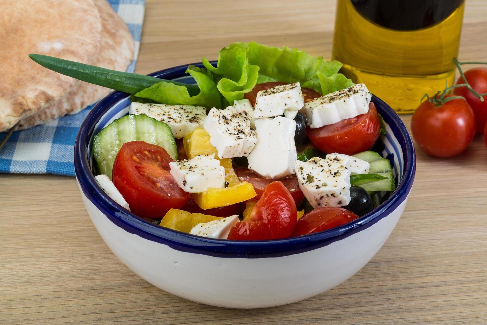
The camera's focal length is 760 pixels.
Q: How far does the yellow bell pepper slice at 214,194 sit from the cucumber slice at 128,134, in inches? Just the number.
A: 2.5
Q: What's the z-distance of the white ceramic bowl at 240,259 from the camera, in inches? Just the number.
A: 11.9
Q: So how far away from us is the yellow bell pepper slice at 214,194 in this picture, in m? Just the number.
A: 0.343
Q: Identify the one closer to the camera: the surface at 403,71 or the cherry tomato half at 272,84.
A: cherry tomato half at 272,84
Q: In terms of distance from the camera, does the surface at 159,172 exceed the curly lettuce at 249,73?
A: nope
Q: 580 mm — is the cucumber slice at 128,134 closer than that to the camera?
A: yep
